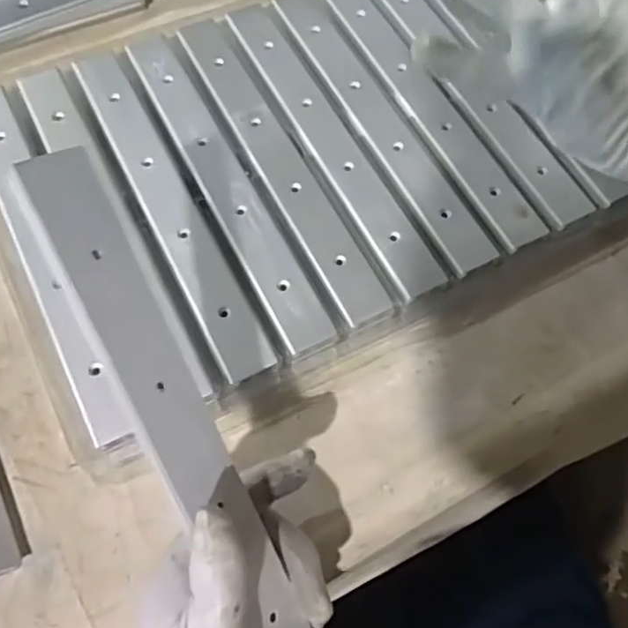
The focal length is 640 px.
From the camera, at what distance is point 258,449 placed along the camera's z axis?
0.38m

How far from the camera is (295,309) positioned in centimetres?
38.0

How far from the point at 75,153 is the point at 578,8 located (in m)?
0.29

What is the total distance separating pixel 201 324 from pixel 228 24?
9.25 inches

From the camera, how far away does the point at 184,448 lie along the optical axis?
27.6cm

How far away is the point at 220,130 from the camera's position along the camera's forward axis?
428 mm

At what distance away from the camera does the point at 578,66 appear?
0.37m

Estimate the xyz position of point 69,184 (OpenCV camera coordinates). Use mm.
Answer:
(-97, -51, 254)

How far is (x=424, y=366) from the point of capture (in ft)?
1.33

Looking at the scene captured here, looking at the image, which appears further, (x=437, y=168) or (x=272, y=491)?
(x=437, y=168)

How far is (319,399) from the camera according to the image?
1.308 feet

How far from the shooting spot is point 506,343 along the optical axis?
415 millimetres

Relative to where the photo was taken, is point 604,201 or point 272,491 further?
point 604,201

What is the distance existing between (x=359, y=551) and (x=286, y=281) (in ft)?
0.54

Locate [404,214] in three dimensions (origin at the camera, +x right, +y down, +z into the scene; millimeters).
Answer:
(58, -64, 411)

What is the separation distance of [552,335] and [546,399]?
0.05 meters

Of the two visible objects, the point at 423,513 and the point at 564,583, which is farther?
the point at 564,583

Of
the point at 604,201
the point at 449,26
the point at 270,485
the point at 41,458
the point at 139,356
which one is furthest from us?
the point at 449,26

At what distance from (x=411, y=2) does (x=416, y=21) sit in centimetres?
2.1

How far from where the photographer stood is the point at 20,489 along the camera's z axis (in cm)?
36.4

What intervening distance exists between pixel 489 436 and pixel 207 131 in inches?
10.50

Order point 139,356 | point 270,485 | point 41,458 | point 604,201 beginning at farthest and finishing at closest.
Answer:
1. point 604,201
2. point 41,458
3. point 270,485
4. point 139,356

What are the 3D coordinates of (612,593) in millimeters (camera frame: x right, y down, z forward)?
(471, 440, 1002)
